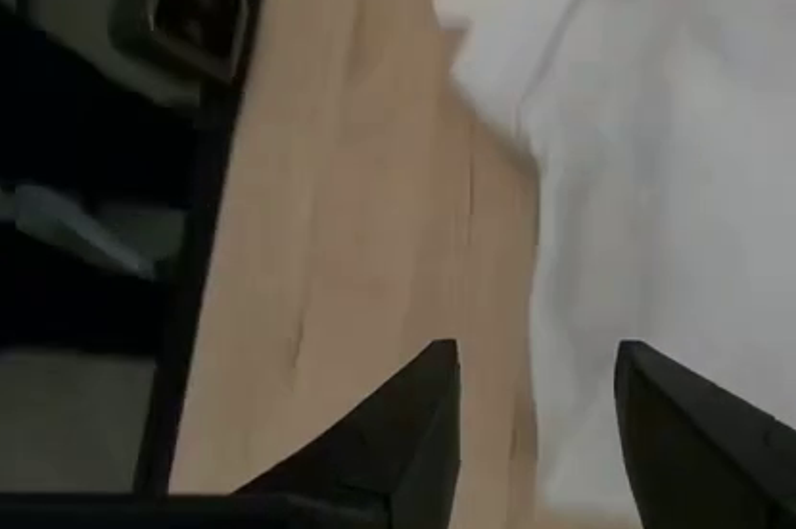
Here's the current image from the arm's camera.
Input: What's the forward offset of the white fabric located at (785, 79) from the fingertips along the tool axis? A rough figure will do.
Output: Roughly 108 mm
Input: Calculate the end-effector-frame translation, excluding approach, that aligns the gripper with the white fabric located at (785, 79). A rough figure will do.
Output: Right: 89 mm and up: 40 mm
